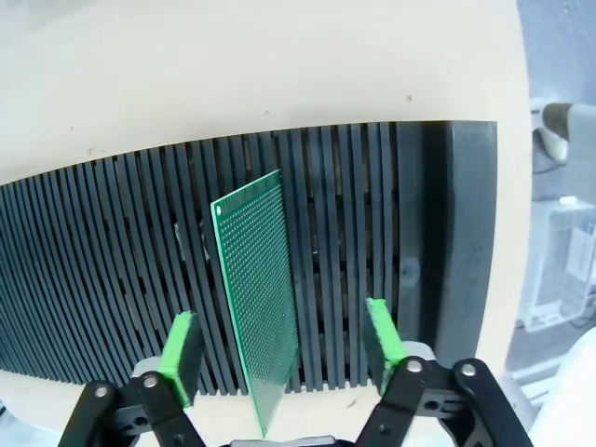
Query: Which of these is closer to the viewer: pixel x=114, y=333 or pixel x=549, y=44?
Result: pixel x=114, y=333
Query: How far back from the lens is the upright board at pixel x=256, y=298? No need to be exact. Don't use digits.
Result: fifteen centimetres
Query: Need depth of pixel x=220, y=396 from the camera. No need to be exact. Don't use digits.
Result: twenty-five centimetres
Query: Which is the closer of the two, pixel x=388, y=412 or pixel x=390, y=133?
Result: pixel x=388, y=412
